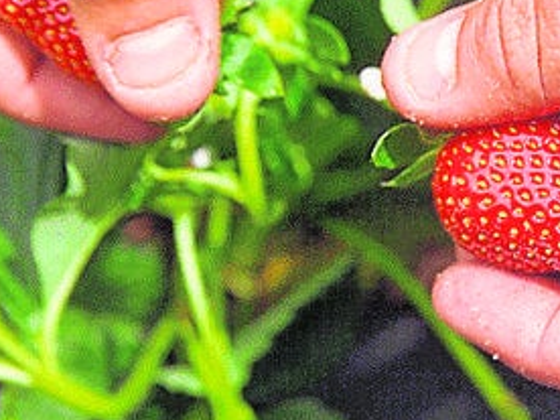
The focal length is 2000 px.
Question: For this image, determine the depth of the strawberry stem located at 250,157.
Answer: 12.3 inches.

